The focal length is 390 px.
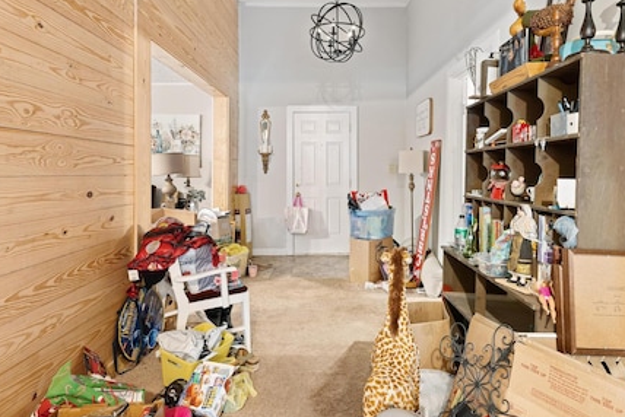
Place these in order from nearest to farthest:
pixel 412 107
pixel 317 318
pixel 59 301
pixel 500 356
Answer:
pixel 500 356 → pixel 59 301 → pixel 317 318 → pixel 412 107

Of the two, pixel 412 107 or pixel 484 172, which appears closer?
pixel 484 172

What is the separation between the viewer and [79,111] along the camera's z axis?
1897mm

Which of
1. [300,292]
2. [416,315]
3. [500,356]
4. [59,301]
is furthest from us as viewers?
[300,292]

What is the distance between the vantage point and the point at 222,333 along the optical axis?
2458 millimetres

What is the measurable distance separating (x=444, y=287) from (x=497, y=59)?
1543 millimetres

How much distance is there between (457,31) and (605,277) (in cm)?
265

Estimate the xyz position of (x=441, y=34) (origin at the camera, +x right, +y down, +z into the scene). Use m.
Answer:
(1.28, -1.73, 3.74)

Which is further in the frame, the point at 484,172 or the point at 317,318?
the point at 317,318

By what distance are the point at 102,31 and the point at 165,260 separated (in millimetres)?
1301

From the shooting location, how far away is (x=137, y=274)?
2.35 metres

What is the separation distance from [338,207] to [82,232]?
12.8 ft

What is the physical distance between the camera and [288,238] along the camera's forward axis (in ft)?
18.5

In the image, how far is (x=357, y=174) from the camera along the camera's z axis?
18.1 feet

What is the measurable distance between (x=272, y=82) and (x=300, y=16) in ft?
3.24

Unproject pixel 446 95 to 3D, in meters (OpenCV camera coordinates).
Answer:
(1.27, -1.08, 3.63)

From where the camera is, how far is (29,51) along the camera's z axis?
61.0 inches

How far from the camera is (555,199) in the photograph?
5.12ft

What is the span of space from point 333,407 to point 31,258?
4.95 ft

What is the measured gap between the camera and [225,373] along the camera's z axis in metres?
2.07

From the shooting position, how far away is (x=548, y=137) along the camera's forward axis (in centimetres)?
157

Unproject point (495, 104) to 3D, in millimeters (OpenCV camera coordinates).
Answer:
(1075, -616, 2232)

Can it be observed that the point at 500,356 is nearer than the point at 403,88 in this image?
Yes
